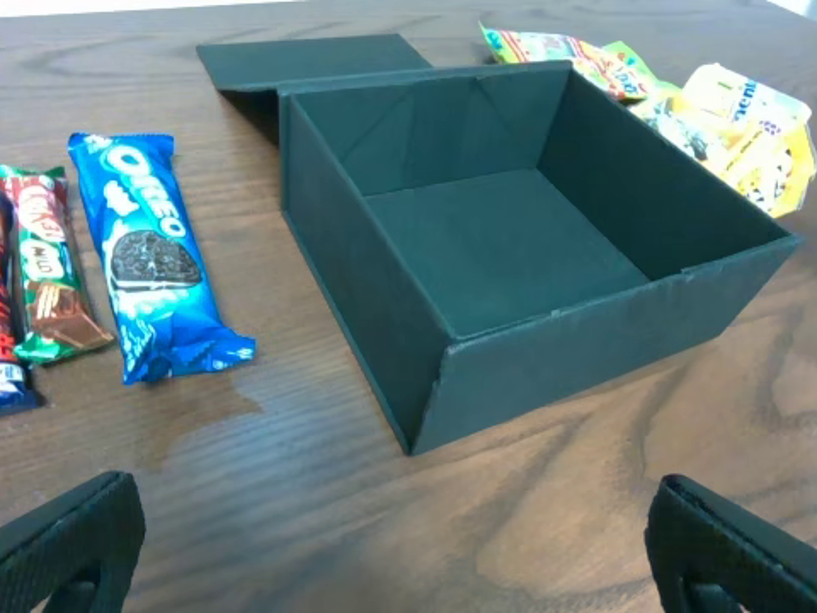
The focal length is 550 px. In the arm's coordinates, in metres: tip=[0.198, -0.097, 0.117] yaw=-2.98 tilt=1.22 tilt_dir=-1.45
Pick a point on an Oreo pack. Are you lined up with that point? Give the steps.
Oreo pack: pixel (179, 341)
Where the gripper would land, going straight down: below the image
Offset right in the image ≈ -0.077 m
Offset up in the image ≈ 0.111 m
Image right, in the arm's axes = (cos(yaw), sin(yaw)) = (cos(-2.98), sin(-2.98)) = (-0.987, -0.161)
Image up, in the arm's axes = (-sin(yaw), cos(yaw)) = (0.161, -0.987)
Move = offset right × image right + offset up × image up = -0.077 × (-0.987, -0.161) + 0.111 × (0.161, -0.987) = (0.094, -0.097) m
Goal = tip + move = (0.198, -0.097) + (0.094, -0.097) = (0.292, -0.194) m
Length of the move = √(0.094² + (-0.097)²) = 0.135 m
Lined up (within 0.02 m)? 0.135 ≥ 0.02, so no
